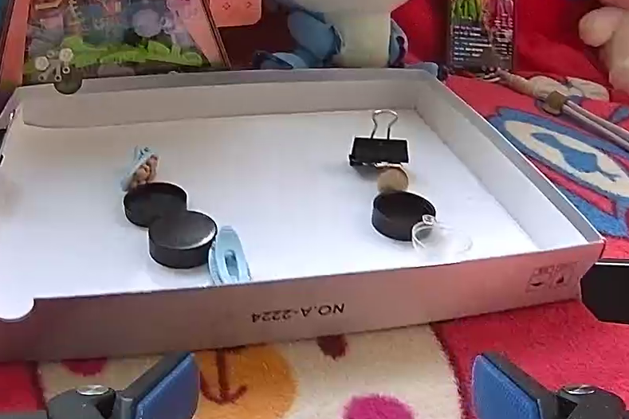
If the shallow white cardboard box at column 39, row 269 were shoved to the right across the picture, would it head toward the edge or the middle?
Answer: the middle
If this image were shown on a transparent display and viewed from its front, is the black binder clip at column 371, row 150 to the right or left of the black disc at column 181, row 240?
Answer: right
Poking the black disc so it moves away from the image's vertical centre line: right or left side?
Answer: right
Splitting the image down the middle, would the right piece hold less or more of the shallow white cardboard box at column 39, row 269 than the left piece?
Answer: less
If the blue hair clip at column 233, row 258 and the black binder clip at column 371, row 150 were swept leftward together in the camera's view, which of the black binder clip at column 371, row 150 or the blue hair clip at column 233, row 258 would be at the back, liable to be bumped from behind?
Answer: the black binder clip
